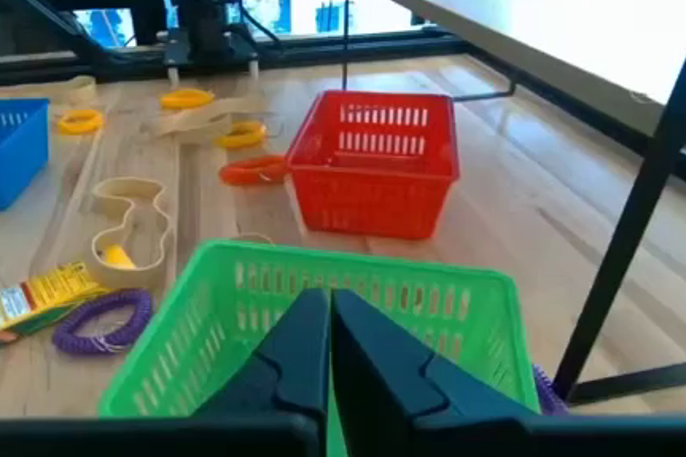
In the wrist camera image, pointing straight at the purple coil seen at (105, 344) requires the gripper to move down.
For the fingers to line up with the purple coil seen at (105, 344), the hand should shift 4.4 inches left.
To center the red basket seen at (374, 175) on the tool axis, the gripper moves 1.7 inches right and 1.4 inches down.
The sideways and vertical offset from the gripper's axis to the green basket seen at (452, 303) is 2.7 inches right and 2.7 inches down.
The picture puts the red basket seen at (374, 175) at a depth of 13.0 inches.
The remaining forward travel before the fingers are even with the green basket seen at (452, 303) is 4.8 inches.
